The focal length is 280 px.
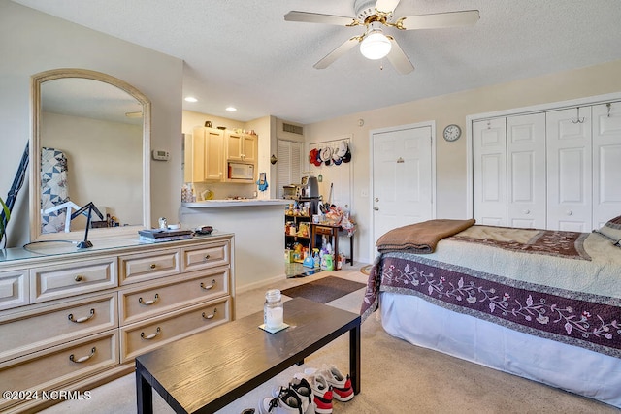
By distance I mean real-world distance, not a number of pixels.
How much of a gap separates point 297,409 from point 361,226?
3597 mm

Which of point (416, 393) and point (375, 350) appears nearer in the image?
point (416, 393)

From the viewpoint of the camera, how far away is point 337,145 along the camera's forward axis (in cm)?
492

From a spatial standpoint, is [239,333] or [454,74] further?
[454,74]

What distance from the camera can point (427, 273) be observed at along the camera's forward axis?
2.03m

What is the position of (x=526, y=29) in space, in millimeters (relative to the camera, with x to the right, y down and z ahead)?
(1695, -1394, 2221)

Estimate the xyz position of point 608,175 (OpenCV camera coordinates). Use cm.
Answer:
(298, -32, 282)

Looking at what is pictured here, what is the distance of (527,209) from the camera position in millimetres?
3268

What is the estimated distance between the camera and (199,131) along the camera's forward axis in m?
4.38

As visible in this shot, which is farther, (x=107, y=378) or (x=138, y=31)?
(x=138, y=31)

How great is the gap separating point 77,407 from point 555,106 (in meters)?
4.71

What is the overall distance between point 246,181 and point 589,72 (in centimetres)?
453

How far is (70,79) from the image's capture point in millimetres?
2029

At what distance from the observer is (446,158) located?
3.79 m

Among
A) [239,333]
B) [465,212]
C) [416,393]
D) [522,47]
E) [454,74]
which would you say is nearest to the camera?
[239,333]

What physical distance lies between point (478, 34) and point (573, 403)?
2.58 m

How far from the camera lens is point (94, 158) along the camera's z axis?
83.7 inches

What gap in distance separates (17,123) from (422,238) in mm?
2847

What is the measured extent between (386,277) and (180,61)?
2.72 meters

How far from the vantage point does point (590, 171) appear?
2.91 metres

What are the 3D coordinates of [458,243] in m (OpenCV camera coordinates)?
(1.03, 0.26, 1.97)

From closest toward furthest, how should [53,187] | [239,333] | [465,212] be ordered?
1. [239,333]
2. [53,187]
3. [465,212]

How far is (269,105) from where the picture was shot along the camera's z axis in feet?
13.6
